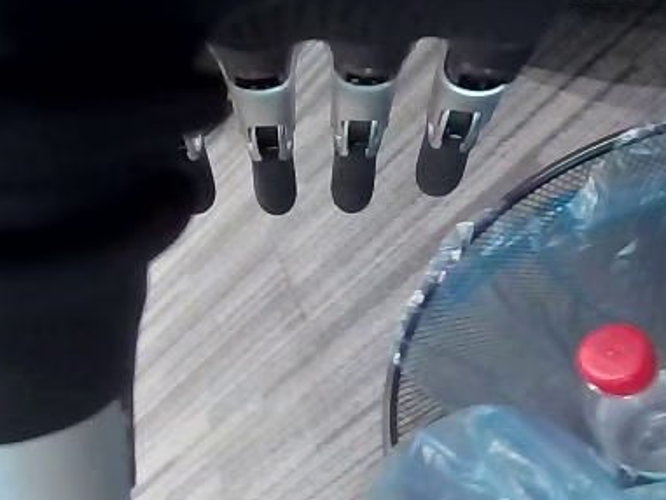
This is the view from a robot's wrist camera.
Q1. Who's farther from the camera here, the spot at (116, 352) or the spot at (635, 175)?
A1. the spot at (635, 175)

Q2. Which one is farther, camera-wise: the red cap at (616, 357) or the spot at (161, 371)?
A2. the spot at (161, 371)

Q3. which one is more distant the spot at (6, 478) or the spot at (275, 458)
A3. the spot at (275, 458)

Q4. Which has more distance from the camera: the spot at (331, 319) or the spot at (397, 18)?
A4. the spot at (331, 319)

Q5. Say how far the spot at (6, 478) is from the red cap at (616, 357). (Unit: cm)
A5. ~24.0 centimetres

